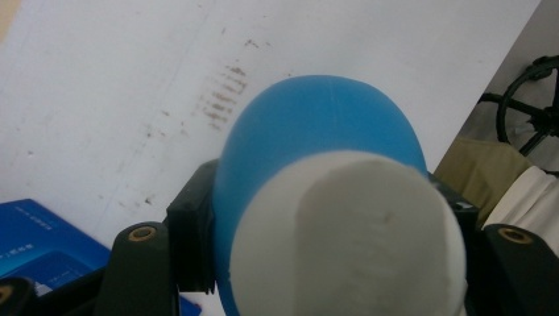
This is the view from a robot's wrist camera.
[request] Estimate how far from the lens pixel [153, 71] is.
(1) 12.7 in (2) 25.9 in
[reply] 1
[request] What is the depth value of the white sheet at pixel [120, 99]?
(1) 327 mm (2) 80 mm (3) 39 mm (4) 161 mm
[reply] 1
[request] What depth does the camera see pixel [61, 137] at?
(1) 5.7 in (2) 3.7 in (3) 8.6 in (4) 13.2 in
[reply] 4
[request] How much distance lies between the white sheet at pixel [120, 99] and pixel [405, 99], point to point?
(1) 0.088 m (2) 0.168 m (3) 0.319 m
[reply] 3
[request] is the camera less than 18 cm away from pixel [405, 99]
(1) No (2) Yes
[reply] 1
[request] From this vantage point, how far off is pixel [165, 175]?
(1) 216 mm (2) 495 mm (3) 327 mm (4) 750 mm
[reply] 3
